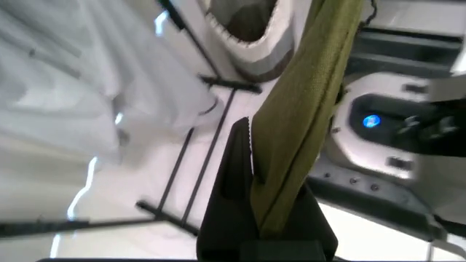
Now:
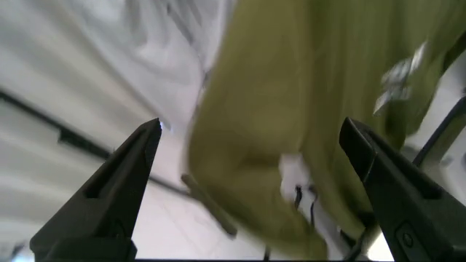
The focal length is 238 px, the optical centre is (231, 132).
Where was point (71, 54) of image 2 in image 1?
out of view
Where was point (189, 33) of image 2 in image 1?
[71, 68]
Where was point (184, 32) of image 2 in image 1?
[65, 69]
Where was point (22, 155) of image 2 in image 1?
out of view
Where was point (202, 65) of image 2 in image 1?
[103, 93]
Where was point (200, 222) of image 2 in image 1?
[170, 237]
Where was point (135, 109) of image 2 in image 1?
[56, 153]
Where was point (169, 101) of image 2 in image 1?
[85, 138]
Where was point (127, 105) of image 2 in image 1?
[45, 152]
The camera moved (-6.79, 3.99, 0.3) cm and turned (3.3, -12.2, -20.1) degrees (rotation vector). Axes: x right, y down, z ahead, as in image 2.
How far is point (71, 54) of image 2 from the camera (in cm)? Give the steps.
Match in image 1: out of view, so can't triangulate
Depth by eye ≈ 97.3 cm
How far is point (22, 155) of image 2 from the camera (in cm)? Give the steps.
Match in image 1: out of view, so can't triangulate
Depth by eye ≈ 103.8 cm
